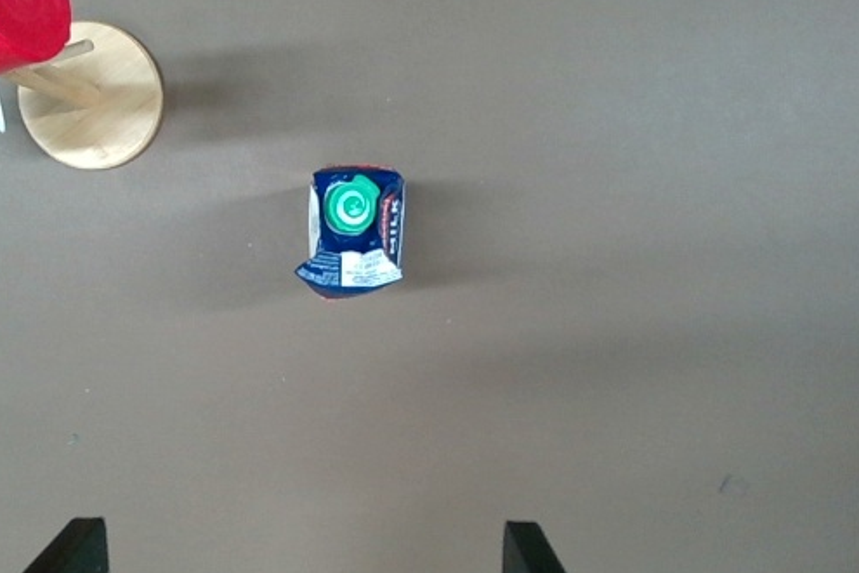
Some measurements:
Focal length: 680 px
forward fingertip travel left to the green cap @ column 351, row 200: 0.253m
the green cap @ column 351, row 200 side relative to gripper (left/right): right
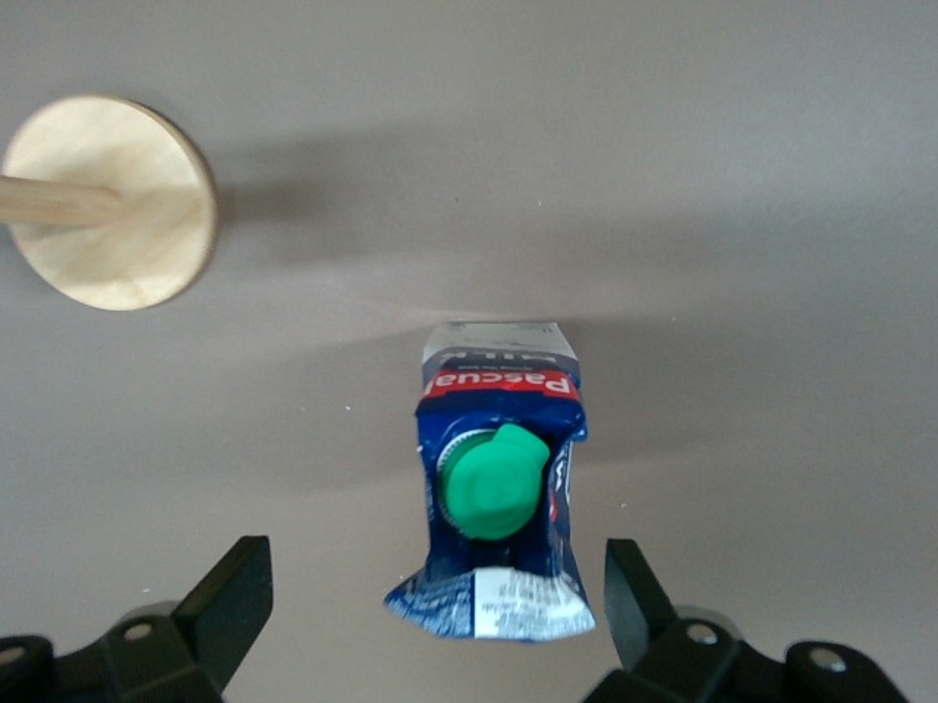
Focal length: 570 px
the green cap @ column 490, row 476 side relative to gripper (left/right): right
